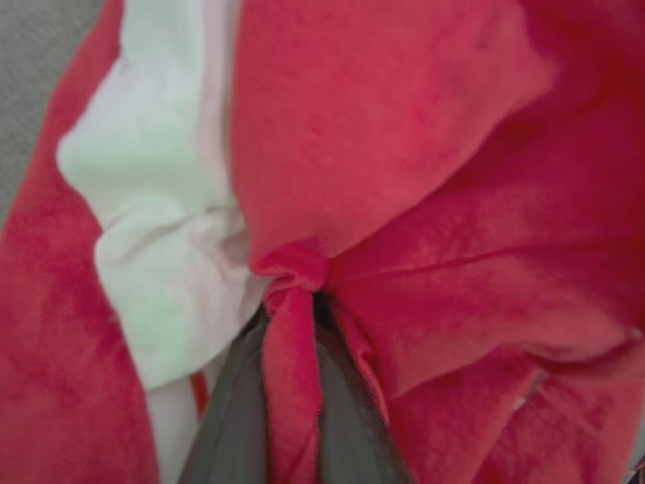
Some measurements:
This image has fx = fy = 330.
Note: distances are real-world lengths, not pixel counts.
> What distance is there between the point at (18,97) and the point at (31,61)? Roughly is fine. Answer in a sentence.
The distance from the point at (18,97) to the point at (31,61) is 10 mm.
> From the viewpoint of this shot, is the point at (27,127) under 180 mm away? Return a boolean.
True
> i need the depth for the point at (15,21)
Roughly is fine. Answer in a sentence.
Along the camera's viewing axis, the point at (15,21) is 79 mm out.
